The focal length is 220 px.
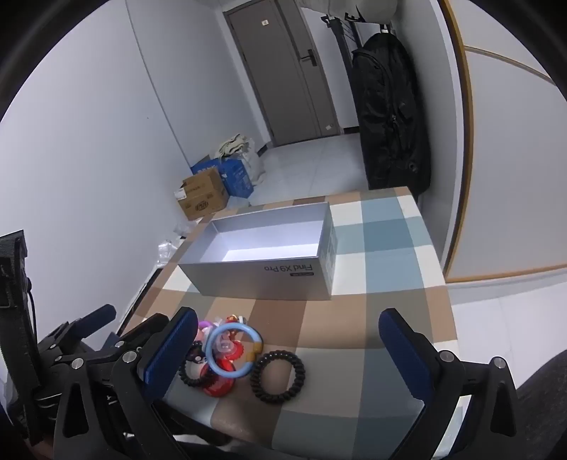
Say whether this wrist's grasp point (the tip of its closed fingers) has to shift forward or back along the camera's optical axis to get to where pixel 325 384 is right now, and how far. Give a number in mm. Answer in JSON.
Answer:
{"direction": "forward", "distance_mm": 25}

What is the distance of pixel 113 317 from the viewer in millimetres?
170

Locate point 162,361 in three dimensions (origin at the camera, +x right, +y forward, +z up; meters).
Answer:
(-0.048, 0.064, -0.044)

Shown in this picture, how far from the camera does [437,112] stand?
29.5cm

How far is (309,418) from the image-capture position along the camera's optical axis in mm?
133

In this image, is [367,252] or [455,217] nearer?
[367,252]

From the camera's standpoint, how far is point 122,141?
0.809m

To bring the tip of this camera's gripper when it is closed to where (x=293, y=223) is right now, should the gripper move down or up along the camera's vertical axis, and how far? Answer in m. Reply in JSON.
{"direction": "up", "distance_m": 0.066}

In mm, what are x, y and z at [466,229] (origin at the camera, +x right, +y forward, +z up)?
(385, 361, 35)

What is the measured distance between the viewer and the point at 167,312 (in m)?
0.276

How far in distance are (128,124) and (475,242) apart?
1555mm

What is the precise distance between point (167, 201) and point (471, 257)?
4.718 ft

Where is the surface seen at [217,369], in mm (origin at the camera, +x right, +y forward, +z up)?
(-66, 170, -113)

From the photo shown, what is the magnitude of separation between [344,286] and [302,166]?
5.481 ft

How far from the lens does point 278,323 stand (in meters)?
0.218

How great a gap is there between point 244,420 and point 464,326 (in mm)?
665

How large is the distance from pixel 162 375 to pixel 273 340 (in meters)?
0.152

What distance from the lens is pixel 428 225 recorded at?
53.3 centimetres

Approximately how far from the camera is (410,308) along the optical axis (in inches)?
7.12

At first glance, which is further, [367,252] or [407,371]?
[367,252]

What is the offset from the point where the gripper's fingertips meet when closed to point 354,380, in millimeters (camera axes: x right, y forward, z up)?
(52, 20, -74)

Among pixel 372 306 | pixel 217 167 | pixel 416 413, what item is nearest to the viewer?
pixel 416 413

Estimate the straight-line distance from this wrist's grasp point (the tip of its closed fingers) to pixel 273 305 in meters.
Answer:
0.116

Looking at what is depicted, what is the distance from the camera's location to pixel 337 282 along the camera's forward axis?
23.8 cm

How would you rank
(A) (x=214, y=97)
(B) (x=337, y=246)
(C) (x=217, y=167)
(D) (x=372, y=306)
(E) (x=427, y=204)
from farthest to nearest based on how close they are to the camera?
1. (A) (x=214, y=97)
2. (C) (x=217, y=167)
3. (E) (x=427, y=204)
4. (B) (x=337, y=246)
5. (D) (x=372, y=306)

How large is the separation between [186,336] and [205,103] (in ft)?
6.347

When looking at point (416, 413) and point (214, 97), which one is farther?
point (214, 97)
